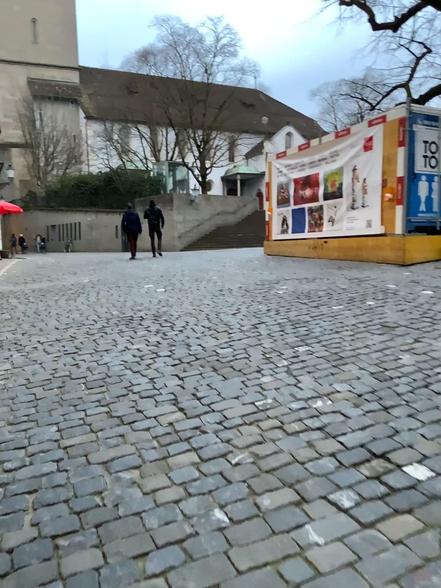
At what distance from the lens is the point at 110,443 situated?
269cm

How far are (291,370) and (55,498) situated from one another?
6.65 ft

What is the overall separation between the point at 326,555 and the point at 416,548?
1.10ft

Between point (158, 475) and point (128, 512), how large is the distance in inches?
11.5

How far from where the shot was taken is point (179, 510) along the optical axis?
208 cm

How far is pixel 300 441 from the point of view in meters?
2.64

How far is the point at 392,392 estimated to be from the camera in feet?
10.5

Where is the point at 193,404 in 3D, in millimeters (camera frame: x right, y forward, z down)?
(-174, 3193, 763)

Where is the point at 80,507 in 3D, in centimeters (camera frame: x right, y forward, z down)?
(-61, 213, 96)

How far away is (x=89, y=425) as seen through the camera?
294 cm

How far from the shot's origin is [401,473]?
229 cm

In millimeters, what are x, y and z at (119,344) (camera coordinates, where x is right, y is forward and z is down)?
(-958, 4672, 546)

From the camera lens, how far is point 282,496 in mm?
2166

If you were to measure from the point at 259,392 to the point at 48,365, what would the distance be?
192 centimetres

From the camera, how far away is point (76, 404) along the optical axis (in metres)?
3.27

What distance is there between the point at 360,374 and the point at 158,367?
1583 mm

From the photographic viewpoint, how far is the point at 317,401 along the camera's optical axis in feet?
10.3
